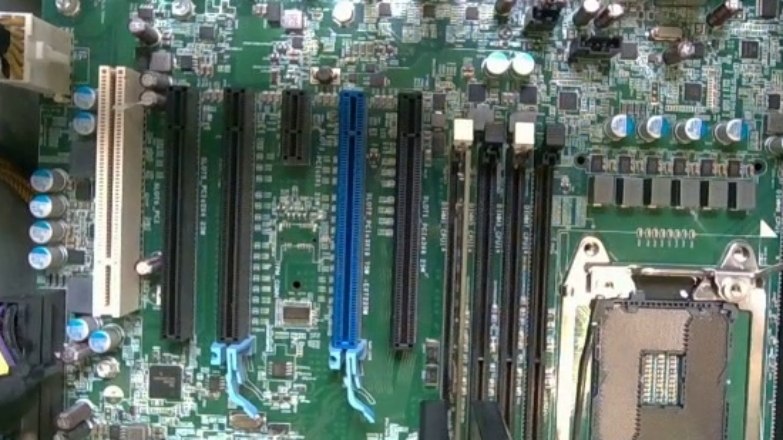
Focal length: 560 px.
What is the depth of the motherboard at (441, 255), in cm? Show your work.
Real size ≈ 27.3 cm
Edge pixels: (32, 257), (779, 255)
Size in pixels = √((779 − 32)² + (257 − 255)²) = 747 px
Depth = focal length × real size ÷ size in pixels = 560 × 27.3 ÷ 747 = 20.5 cm
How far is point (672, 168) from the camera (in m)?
0.21
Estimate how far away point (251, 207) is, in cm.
20.5
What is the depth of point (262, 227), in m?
0.21
